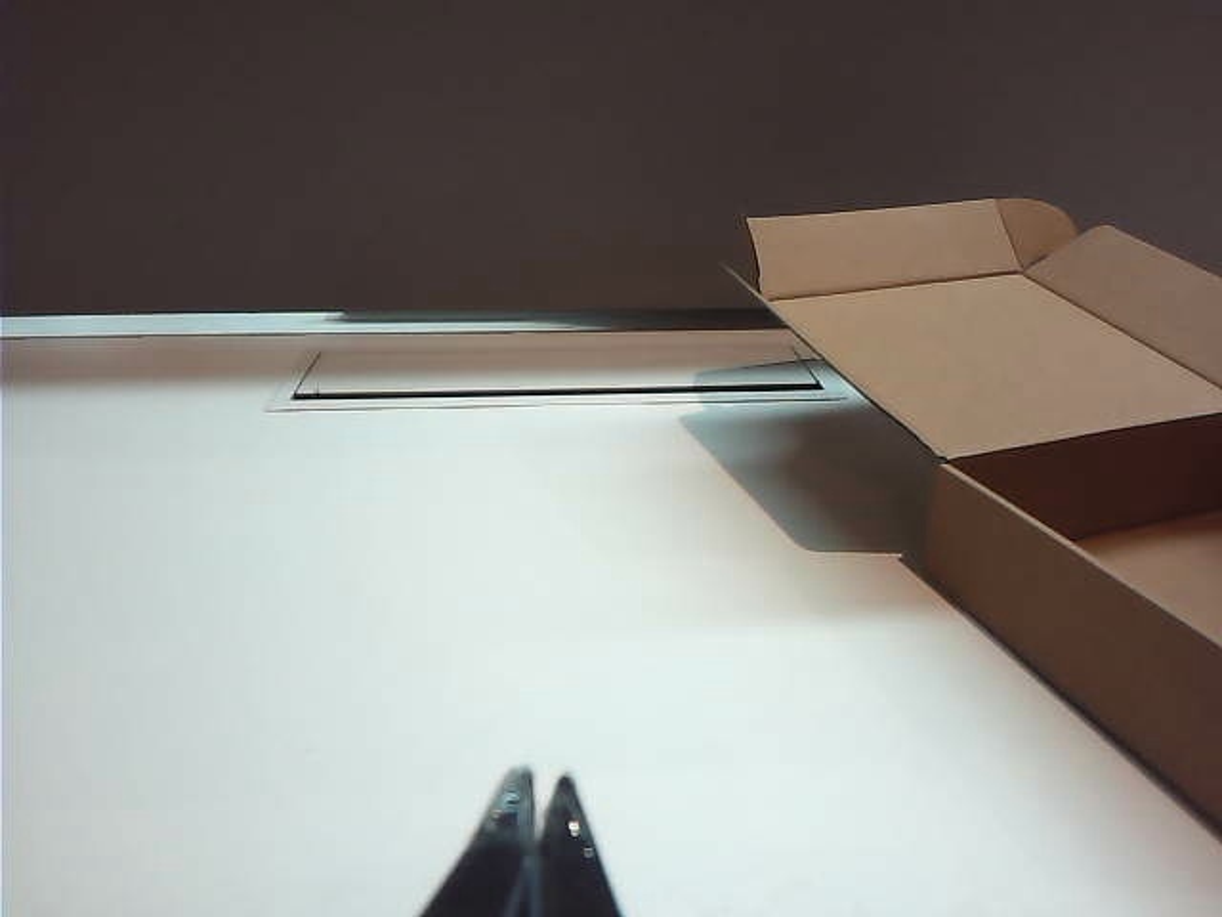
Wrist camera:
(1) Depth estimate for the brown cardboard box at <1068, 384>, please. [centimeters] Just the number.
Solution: 48
